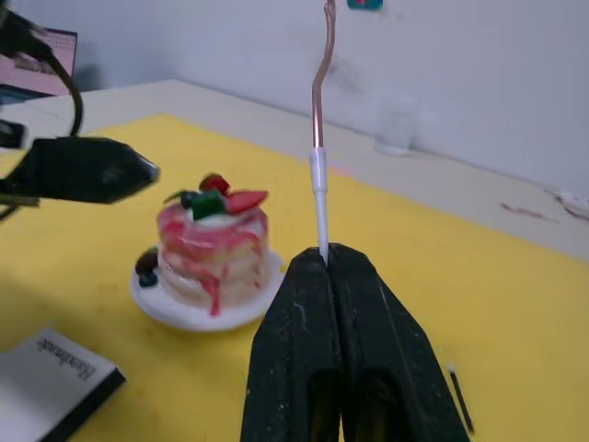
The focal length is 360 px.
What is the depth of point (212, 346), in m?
0.246
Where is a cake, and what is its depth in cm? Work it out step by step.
Location: (213, 230)
Edge pixels: (211, 175), (214, 315)
Apparent size = √((214 - 211)² + (315 - 175)²) = 140 px
Real size ≈ 10.2 cm
Depth = focal length · real size / apparent size = 360 · 10.2 / 140 = 26.2 cm
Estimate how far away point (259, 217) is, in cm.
26.4
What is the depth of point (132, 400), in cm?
20.9
